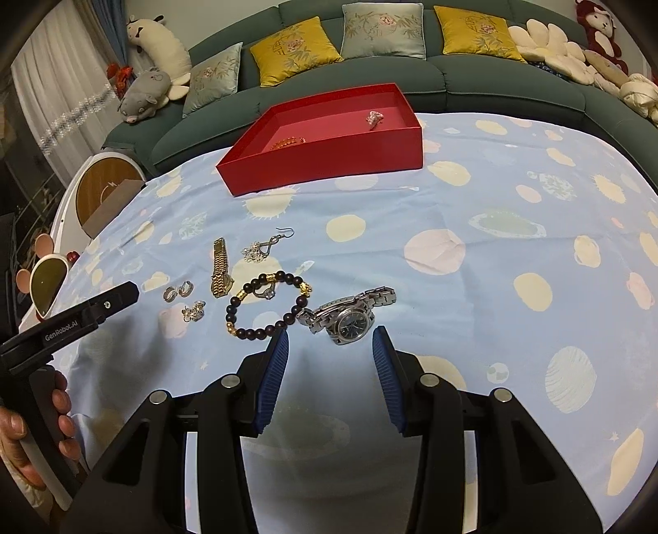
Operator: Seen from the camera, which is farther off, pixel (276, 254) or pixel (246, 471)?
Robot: Pixel (276, 254).
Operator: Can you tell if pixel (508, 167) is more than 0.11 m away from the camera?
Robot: Yes.
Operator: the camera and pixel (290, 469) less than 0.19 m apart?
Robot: Yes.
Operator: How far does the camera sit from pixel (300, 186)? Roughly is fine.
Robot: About 0.28 m.
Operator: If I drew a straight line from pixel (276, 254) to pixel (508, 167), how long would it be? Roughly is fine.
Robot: About 0.27 m.
